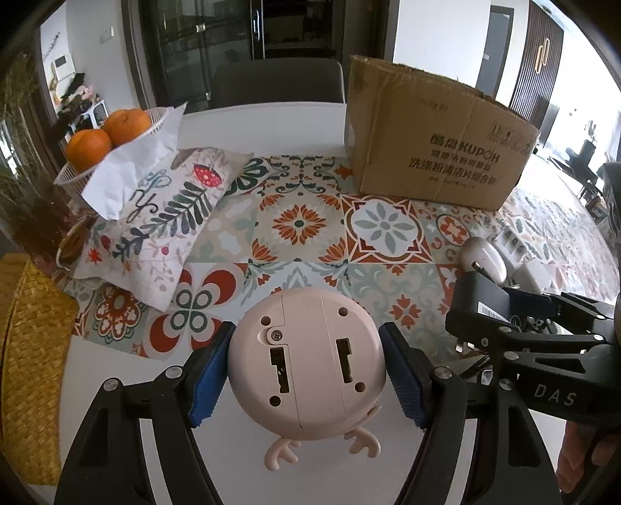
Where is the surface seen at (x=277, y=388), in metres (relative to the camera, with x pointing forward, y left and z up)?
(0.081, 0.011, -0.047)

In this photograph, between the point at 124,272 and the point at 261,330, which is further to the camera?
the point at 124,272

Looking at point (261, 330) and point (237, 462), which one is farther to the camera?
point (237, 462)

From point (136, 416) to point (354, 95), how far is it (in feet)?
1.112

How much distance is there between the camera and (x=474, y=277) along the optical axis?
0.139 m

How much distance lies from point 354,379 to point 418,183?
25.0cm

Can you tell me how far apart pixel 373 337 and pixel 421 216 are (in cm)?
21.6

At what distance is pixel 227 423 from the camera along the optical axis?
0.138m

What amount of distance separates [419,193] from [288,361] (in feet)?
0.863

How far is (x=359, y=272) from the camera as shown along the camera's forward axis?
0.213 meters

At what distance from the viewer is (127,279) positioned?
157mm

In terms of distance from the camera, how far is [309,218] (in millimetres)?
251

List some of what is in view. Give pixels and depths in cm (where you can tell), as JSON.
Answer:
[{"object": "woven yellow basket", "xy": [27, 338]}, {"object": "patterned cushion", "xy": [163, 221], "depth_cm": 17.8}]

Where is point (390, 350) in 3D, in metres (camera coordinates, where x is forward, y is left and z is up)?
(0.094, -0.036, -0.037)

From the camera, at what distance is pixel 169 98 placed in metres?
1.110

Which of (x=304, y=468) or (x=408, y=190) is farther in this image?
(x=408, y=190)

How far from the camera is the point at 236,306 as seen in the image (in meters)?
0.192

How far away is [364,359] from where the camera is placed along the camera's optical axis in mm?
90
